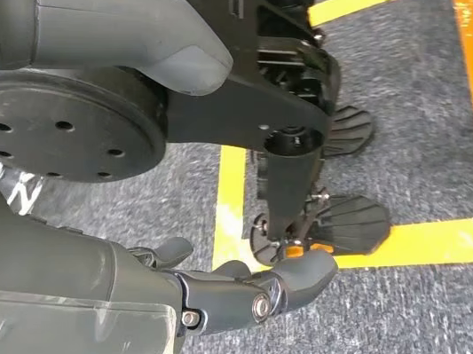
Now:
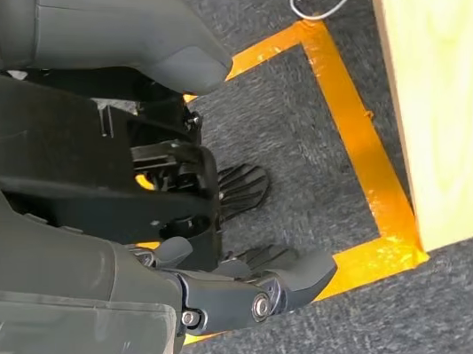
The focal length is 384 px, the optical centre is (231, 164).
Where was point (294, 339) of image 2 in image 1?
[362, 296]
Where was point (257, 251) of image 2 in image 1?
[343, 199]
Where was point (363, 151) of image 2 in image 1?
out of view
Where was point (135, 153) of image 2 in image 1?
[261, 43]
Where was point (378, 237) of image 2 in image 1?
out of view
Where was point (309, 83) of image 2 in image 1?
[447, 29]
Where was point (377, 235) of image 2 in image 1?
out of view
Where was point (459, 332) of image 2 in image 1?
out of view
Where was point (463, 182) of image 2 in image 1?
out of view
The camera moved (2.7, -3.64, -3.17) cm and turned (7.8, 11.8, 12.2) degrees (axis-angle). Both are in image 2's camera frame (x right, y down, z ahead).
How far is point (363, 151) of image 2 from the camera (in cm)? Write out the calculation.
Match in image 1: out of view, so can't triangulate
Estimated depth ≈ 71.0 cm
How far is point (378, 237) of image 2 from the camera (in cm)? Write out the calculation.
Match in image 1: out of view, so can't triangulate
Estimated depth ≈ 64.0 cm
